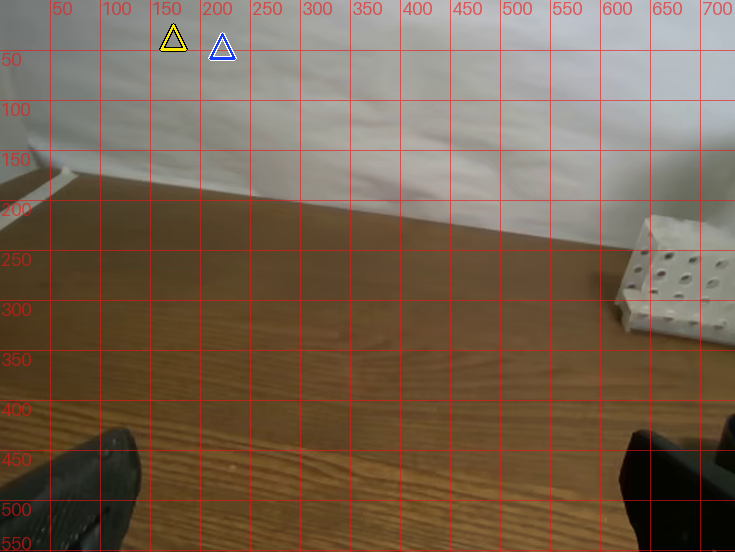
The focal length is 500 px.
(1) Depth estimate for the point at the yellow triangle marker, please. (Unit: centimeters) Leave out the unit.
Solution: 58.4
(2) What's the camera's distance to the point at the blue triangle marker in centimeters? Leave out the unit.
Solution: 57.8
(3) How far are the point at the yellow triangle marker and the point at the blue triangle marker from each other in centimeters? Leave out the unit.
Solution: 6.1
